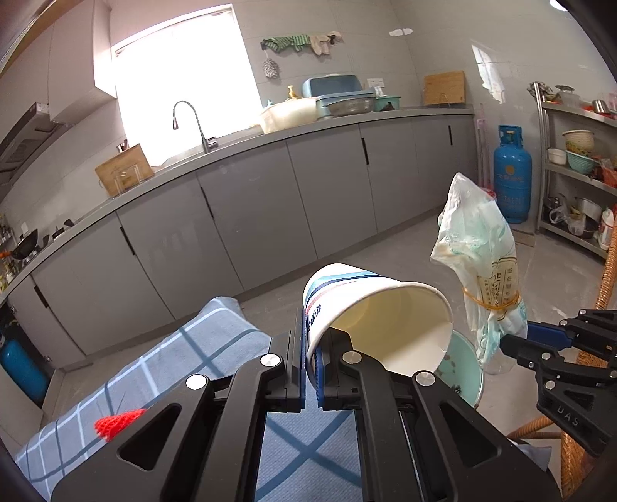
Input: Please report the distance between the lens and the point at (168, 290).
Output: It's 104.3cm away.
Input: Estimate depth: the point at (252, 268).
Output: It's 117.5cm away.
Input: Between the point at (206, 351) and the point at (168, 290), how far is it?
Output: Looks like 88.5cm.
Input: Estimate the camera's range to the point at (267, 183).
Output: I'd say 103.9cm.
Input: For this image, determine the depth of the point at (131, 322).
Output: Estimated at 101.1cm.
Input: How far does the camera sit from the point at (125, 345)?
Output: The point at (125, 345) sits about 104.4cm away.
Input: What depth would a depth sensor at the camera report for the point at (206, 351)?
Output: About 33.3cm from the camera.
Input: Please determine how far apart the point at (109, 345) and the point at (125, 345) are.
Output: About 11.5cm apart.
